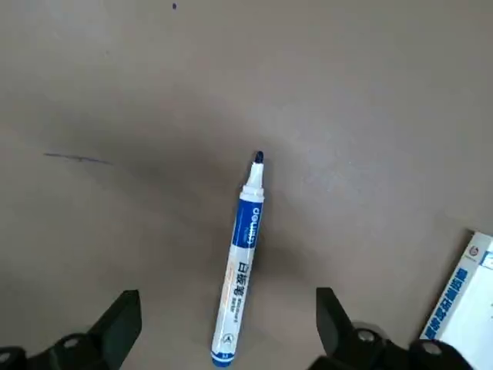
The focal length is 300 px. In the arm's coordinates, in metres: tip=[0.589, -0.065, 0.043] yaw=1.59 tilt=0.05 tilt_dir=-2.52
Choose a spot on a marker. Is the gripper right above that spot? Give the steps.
Marker: pixel (239, 280)
Where the gripper would land: (234, 272)
Offset right in the picture ≈ 0.004 m
Offset up in the picture ≈ -0.005 m
Picture right, in the arm's axes = (cos(yaw), sin(yaw)) = (cos(1.59), sin(1.59)) = (-0.019, 1.000)
Picture up, in the arm's axes = (-sin(yaw), cos(yaw)) = (-1.000, -0.019)
Move = offset right × picture right + offset up × picture up = 0.004 × (-0.019, 1.000) + (-0.005) × (-1.000, -0.019) = (0.005, 0.004) m
New position = tip + move = (0.589, -0.065) + (0.005, 0.004) = (0.594, -0.061) m
Length of the move = √(0.005² + 0.004²) = 0.006 m
Lined up (within 0.02 m)? 0.006 < 0.02, so yes
